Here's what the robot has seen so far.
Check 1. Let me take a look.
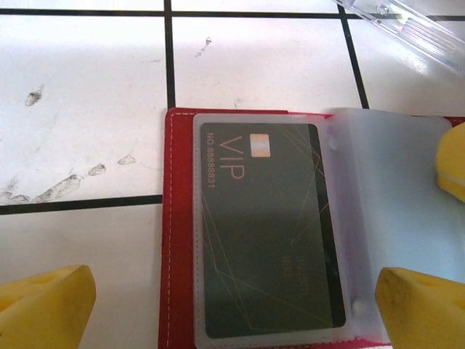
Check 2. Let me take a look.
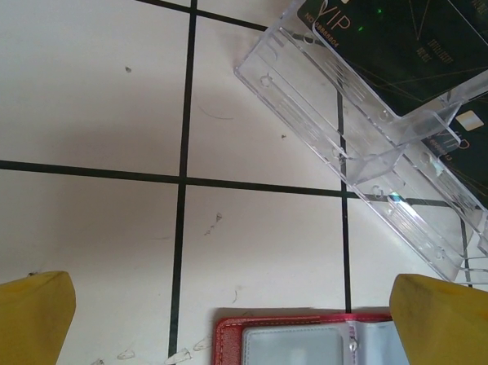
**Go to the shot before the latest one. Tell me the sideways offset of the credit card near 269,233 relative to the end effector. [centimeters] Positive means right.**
1.4

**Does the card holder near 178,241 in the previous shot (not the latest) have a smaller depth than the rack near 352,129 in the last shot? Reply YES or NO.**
YES

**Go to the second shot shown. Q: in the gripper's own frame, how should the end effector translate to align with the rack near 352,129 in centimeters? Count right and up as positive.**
[7.8, 0.5]

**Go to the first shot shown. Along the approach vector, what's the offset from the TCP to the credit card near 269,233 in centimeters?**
2.5

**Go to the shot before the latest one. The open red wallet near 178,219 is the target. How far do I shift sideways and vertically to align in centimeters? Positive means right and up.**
[-2.3, 0.4]

